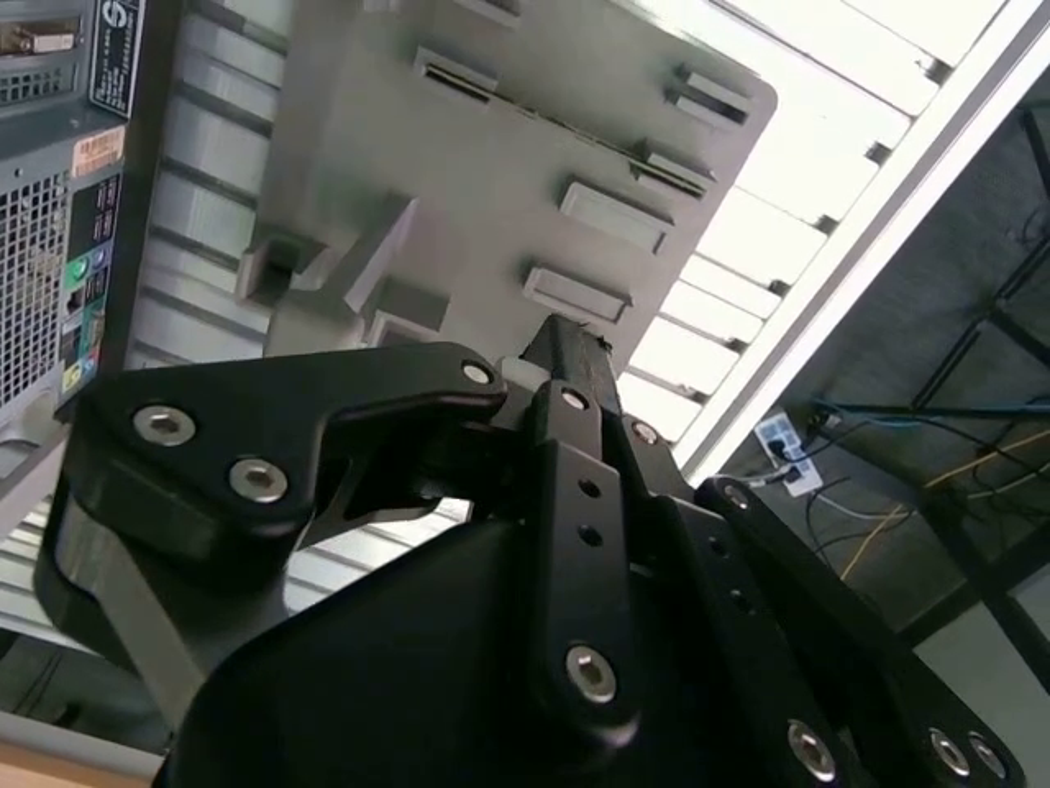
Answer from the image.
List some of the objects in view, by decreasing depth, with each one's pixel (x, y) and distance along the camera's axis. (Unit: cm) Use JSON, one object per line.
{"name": "gray plastic panel", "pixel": [179, 329], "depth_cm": 38.3}
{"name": "gray plastic panel", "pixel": [217, 301], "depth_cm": 37.2}
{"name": "gray plastic panel", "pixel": [158, 253], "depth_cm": 35.8}
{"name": "gray plastic panel", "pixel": [182, 207], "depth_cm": 34.3}
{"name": "gray plastic panel", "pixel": [212, 145], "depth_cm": 32.5}
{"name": "gray plastic panel", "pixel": [228, 84], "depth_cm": 31.0}
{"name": "gray plastic panel", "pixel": [202, 36], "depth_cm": 29.9}
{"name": "gray plastic panel", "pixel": [583, 82], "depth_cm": 29.7}

